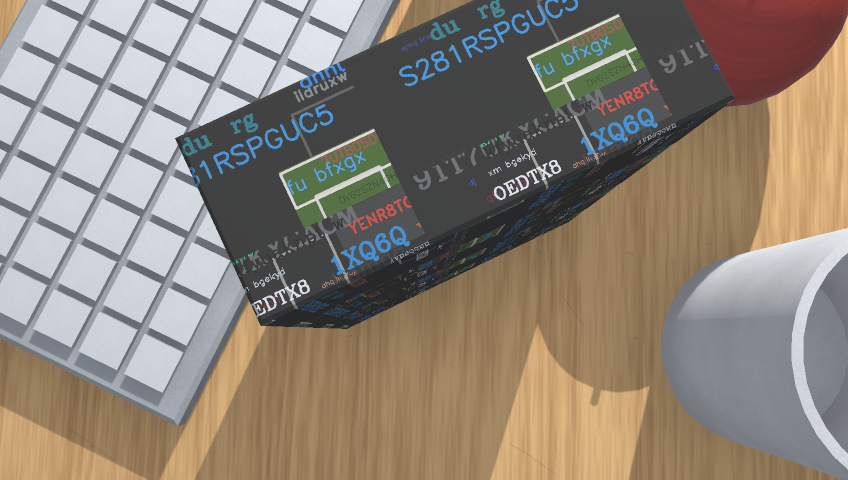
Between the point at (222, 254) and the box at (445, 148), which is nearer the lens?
box at (445, 148)
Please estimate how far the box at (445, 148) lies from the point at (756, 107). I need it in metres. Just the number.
0.224
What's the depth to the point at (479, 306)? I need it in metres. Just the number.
0.317
